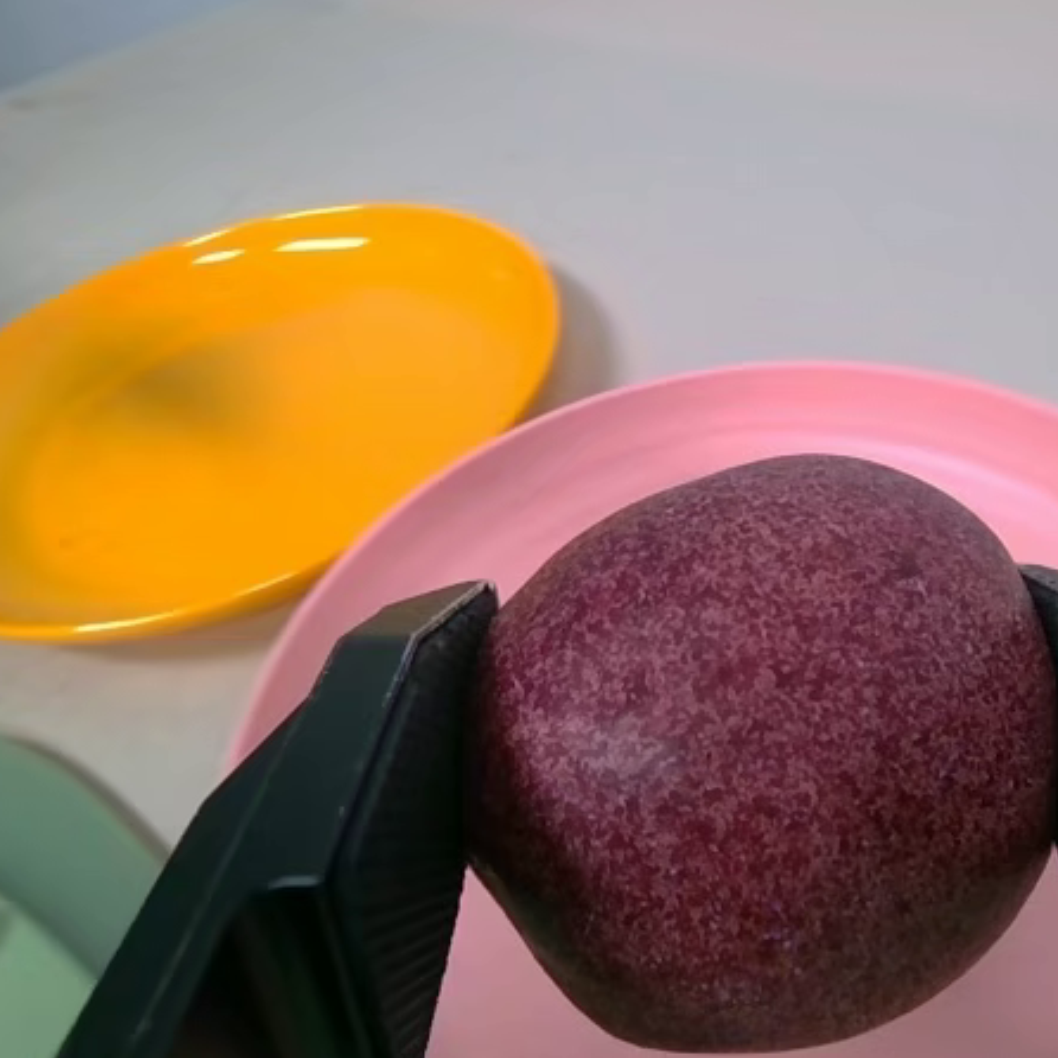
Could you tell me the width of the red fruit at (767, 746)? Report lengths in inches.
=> 2.0 in
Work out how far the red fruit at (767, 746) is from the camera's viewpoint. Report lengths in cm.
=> 7.4 cm
